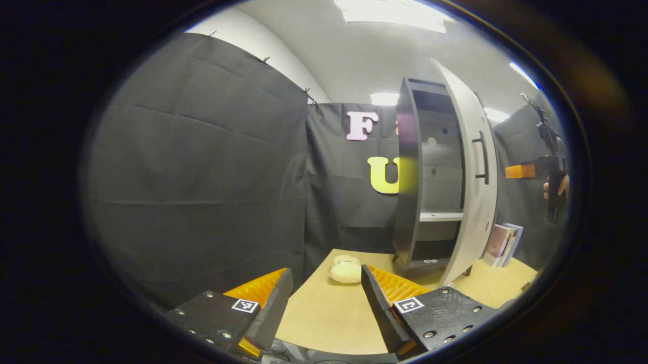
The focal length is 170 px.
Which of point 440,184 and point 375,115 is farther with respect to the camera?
point 375,115

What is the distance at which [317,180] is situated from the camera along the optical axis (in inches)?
46.61

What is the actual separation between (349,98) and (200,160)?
3410 millimetres

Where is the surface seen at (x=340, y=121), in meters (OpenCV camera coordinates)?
(0.143, -0.631, 1.335)

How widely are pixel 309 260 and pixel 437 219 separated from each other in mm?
963

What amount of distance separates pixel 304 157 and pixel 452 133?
105.6 cm

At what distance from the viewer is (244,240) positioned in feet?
2.225

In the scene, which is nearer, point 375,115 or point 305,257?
point 305,257

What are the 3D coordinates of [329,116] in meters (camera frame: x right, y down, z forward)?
(0.041, -0.707, 1.359)

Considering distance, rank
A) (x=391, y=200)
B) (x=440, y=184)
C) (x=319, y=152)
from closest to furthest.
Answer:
(x=440, y=184)
(x=391, y=200)
(x=319, y=152)

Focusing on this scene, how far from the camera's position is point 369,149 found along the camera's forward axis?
122.6 cm

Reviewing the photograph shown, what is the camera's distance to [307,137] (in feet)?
4.244

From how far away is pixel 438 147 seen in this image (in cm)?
68.2

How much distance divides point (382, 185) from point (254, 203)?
2.774ft

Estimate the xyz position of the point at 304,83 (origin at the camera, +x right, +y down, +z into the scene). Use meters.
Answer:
(-0.306, -1.677, 1.936)

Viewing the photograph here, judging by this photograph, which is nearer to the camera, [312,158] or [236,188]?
[236,188]

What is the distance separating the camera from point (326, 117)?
4.451 ft

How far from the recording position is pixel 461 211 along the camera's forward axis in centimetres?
55.6

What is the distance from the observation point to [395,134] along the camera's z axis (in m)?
1.226

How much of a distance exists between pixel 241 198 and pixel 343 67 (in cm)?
266.4

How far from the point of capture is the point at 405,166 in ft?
2.129

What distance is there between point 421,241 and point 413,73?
9.008 ft

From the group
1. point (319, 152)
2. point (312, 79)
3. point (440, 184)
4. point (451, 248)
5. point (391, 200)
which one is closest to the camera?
point (451, 248)
